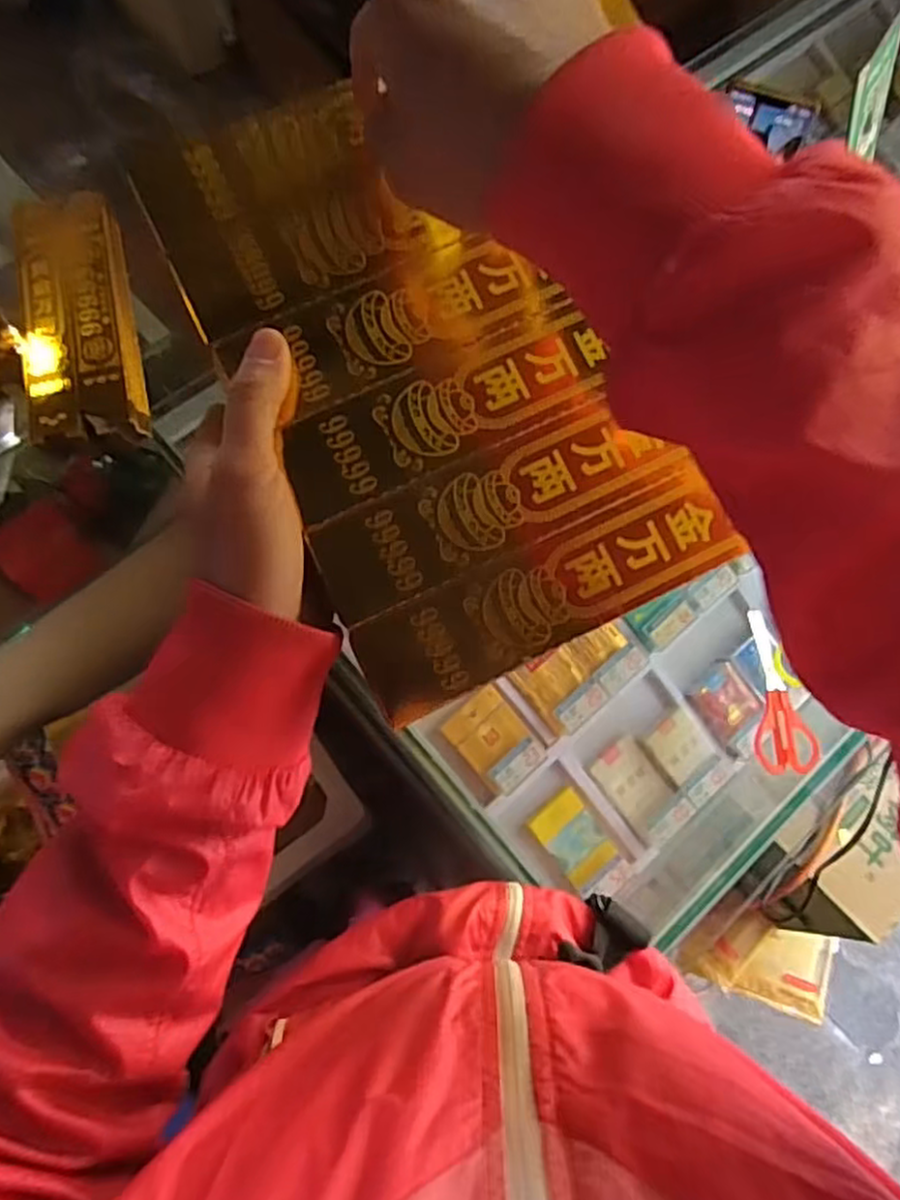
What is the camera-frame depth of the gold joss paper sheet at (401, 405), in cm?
29.0
